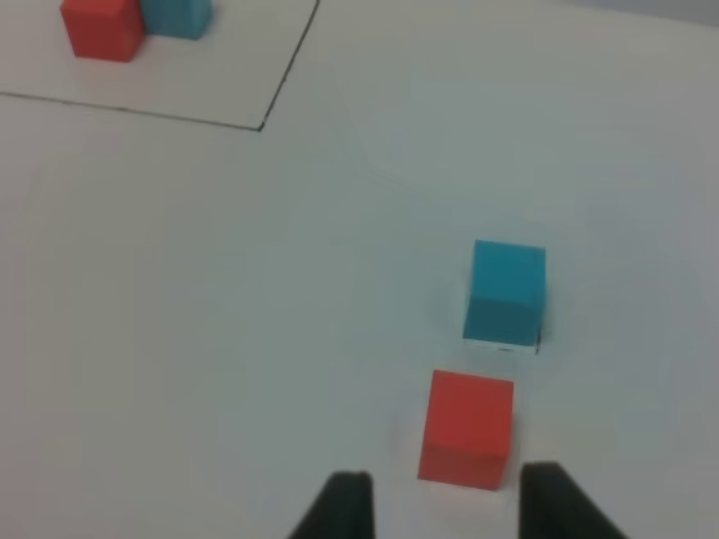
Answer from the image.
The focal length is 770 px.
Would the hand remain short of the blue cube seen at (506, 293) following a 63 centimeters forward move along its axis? No
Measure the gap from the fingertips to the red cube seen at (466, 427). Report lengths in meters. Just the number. 0.228
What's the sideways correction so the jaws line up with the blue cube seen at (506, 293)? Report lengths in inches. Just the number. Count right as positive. 1.9
